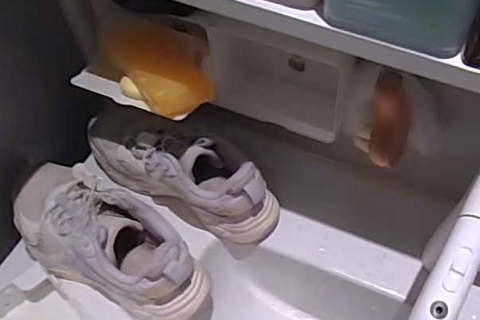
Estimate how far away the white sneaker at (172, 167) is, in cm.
56.4
